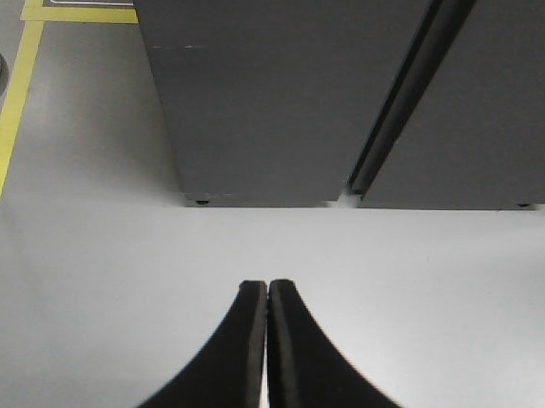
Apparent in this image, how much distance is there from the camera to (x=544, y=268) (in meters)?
1.151

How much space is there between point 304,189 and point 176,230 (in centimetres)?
33.2

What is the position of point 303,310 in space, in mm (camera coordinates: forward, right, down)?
(98, 6, 22)

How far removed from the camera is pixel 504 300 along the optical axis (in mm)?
1113

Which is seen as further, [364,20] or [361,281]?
[361,281]

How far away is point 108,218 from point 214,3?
2.362 ft

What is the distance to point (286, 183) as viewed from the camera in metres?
1.056

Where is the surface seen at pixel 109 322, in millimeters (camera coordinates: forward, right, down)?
(1057, -363, 265)

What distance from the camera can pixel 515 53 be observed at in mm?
691

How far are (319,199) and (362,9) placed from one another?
1.893 ft

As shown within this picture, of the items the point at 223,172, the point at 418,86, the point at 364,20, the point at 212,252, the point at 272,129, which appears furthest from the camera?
the point at 212,252

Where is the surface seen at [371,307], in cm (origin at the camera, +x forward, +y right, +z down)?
(109.3, 22.7, 23.9)

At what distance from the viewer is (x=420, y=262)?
3.752 ft

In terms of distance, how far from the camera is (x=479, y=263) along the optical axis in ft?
3.768

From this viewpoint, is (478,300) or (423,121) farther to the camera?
(478,300)

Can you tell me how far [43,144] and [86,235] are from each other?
298 millimetres

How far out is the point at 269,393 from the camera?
10.5 cm

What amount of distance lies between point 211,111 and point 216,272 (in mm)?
448

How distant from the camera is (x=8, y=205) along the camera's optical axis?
1.173 meters

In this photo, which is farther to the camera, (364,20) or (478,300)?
(478,300)

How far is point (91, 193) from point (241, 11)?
750 millimetres

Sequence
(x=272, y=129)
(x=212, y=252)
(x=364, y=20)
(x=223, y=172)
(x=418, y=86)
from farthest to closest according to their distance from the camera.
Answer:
(x=212, y=252) → (x=223, y=172) → (x=272, y=129) → (x=418, y=86) → (x=364, y=20)

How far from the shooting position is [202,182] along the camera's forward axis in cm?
104.6
